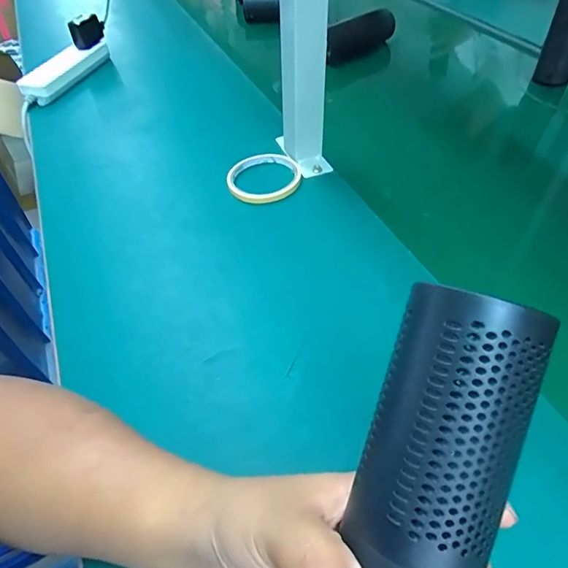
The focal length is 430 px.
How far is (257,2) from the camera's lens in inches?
35.85

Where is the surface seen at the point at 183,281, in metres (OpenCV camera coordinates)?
(-0.101, -0.003, 0.437)

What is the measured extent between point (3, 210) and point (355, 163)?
1.17m

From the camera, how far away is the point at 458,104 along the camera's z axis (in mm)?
1412

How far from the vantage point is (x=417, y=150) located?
1.58m

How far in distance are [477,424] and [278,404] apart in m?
0.21

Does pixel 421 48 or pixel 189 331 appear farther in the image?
pixel 421 48

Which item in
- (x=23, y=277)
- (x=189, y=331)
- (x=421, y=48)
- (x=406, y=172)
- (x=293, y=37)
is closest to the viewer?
(x=189, y=331)

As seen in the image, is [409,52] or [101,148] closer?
[101,148]

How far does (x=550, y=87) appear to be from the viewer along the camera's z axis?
69.3 centimetres

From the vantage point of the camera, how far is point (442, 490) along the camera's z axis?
0.484 feet

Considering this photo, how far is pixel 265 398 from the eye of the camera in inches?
13.60

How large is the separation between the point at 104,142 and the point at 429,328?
58.4 centimetres

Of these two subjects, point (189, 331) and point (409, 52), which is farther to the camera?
point (409, 52)

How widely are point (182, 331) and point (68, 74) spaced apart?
555 mm

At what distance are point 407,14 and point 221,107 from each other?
833mm

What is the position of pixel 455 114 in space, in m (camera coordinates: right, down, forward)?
(0.568, -0.560, 1.439)

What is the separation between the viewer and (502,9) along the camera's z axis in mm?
1165

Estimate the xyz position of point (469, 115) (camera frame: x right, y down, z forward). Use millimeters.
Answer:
(606, -551, 1421)

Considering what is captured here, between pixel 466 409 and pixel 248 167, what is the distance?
454 mm

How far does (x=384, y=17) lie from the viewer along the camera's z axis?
2.565ft

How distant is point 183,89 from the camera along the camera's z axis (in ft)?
2.31

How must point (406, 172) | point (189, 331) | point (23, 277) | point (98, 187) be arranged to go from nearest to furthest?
point (189, 331)
point (98, 187)
point (23, 277)
point (406, 172)
